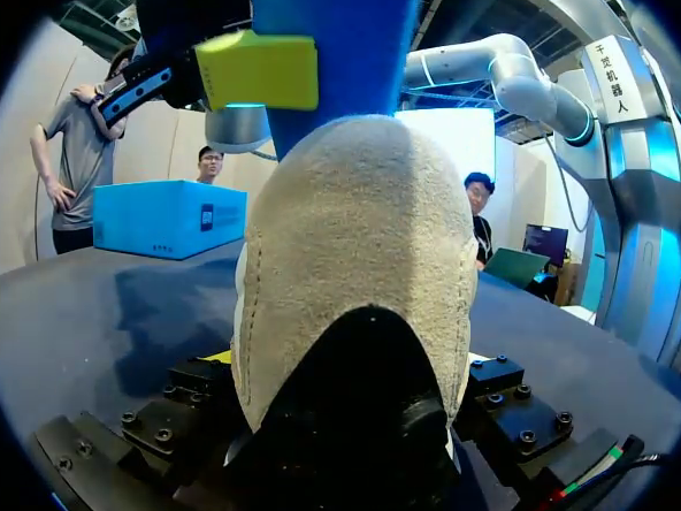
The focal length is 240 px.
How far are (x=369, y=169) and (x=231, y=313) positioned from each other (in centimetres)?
20.2

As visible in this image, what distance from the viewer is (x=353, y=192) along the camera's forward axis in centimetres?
6.8

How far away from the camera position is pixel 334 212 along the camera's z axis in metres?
0.067

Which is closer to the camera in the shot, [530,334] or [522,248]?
[530,334]

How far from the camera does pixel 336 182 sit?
6.8 cm

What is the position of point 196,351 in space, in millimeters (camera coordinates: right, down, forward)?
(-104, 69, 143)

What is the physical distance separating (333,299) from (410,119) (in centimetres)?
217.3

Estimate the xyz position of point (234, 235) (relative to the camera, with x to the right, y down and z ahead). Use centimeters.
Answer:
(-29.6, -5.5, 62.9)

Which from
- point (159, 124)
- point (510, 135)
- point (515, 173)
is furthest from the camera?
point (510, 135)

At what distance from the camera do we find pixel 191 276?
297 millimetres

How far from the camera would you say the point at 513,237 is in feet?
7.119

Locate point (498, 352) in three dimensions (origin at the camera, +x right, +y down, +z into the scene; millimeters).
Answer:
(139, 87, 170)

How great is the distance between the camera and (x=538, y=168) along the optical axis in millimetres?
2087

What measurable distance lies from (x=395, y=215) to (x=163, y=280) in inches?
12.78

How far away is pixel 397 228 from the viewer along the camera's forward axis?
0.066 m

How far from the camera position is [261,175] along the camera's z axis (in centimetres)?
247.4

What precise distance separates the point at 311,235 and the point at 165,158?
2649 millimetres

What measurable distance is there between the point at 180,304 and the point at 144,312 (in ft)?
0.141

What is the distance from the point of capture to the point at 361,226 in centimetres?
6.6

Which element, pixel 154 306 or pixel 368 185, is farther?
pixel 154 306

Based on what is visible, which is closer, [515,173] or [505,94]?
[505,94]

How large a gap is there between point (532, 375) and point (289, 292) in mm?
195

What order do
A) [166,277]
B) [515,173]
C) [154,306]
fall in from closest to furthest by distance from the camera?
[154,306] < [166,277] < [515,173]
